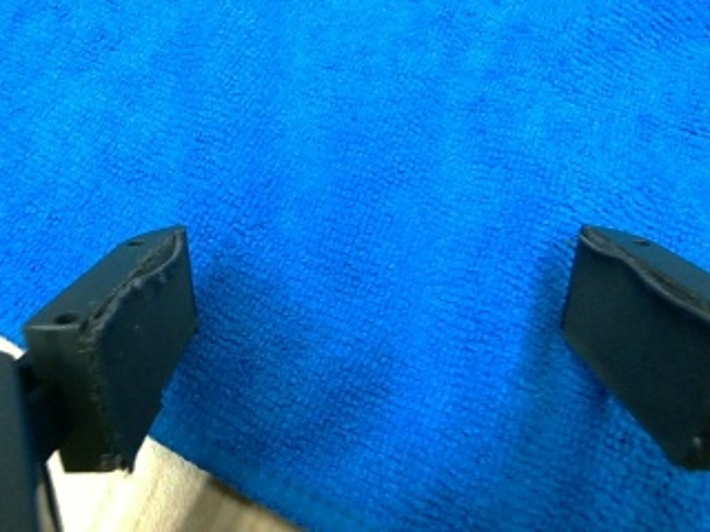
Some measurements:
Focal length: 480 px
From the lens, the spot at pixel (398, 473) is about 3.5 inches away.
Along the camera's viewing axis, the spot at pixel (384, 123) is 4.4 inches out.
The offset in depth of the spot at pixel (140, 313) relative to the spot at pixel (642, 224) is -1.2 inches.
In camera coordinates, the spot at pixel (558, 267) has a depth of 4.0 inches.
